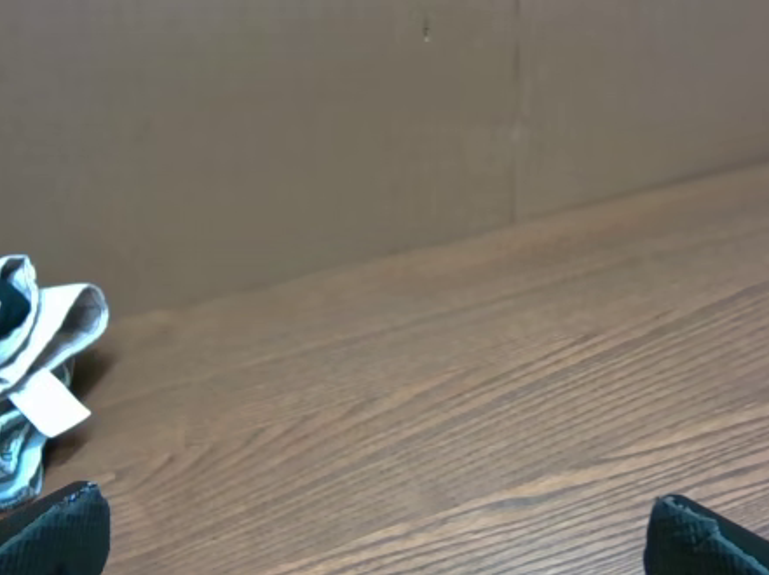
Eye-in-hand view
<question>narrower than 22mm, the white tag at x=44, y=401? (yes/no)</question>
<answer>No.</answer>
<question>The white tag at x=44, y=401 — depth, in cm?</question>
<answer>39.5cm.</answer>
